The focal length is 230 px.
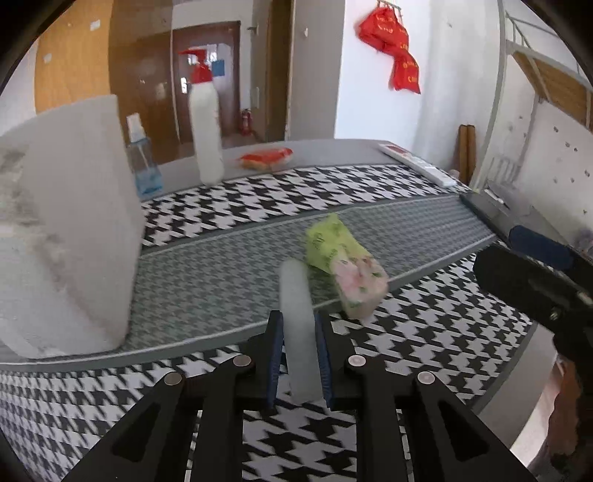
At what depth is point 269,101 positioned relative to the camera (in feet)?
7.07

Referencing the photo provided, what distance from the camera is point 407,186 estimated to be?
1.057 ft

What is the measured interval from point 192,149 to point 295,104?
72.34 inches

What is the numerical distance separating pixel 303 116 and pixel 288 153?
1.50 meters

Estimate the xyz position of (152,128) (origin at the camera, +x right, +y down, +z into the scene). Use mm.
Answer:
(-1398, -1247, 1603)

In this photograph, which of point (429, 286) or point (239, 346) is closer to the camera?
point (239, 346)

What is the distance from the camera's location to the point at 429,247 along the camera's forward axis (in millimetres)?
214

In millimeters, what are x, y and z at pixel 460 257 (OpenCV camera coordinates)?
(179, 0, 206)

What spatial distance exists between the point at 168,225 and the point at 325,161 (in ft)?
0.89

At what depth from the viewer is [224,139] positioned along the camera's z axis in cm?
303.2

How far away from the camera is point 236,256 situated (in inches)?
7.69

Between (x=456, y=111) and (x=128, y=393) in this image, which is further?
(x=456, y=111)

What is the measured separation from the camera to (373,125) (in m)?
1.25

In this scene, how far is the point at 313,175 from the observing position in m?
0.32

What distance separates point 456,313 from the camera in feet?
0.51

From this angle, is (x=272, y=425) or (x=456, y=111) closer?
(x=272, y=425)

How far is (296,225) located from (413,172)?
0.29 meters
